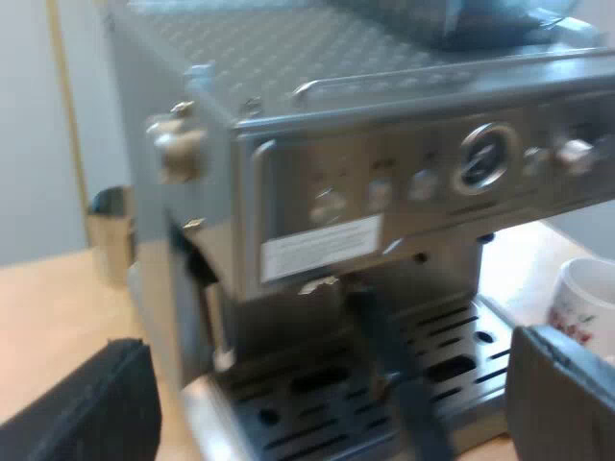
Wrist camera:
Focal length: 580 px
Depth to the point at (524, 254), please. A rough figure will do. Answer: about 76 cm
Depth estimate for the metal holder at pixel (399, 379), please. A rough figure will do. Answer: about 30 cm
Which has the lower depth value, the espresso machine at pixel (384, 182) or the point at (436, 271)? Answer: the espresso machine at pixel (384, 182)
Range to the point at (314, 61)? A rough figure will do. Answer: about 32 cm
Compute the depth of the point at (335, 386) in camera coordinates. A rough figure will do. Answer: about 47 cm
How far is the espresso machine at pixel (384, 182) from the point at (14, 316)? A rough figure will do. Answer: about 46 cm
